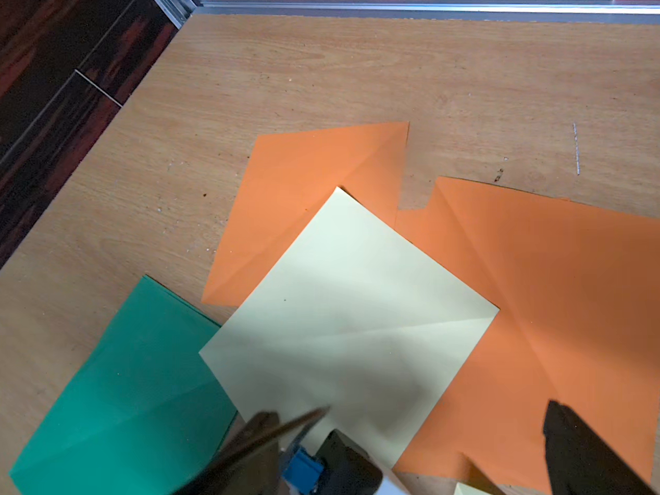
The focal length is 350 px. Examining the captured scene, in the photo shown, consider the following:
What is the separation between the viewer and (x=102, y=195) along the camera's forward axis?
524mm

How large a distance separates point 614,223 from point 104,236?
543mm

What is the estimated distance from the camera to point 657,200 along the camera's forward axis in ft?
0.717

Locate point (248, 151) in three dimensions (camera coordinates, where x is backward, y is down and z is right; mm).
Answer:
(-437, -106, -90)

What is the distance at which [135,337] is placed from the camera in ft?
1.312

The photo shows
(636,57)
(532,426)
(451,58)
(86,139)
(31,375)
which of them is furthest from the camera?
(86,139)

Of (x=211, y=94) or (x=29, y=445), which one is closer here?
(x=29, y=445)

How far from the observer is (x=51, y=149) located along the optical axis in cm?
62.2

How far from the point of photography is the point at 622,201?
0.229 meters

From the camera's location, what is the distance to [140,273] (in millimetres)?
434

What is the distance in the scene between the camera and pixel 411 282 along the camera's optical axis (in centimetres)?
28.6

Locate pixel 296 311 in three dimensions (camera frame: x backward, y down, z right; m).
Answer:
(-0.326, 0.052, -0.026)

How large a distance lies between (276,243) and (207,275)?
8.1 centimetres

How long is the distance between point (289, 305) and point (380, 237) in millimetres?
100

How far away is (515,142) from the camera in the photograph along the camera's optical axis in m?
0.288

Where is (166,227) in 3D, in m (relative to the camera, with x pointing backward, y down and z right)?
(-0.445, -0.022, -0.178)

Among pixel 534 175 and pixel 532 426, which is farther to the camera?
pixel 534 175

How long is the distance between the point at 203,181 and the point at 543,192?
0.374m

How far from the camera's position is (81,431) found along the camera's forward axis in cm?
38.4

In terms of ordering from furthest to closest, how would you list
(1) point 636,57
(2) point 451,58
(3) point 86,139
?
(3) point 86,139 → (2) point 451,58 → (1) point 636,57

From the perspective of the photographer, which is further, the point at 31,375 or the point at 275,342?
the point at 31,375

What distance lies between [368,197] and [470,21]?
0.232 meters

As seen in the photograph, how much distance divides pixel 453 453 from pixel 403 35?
406 mm
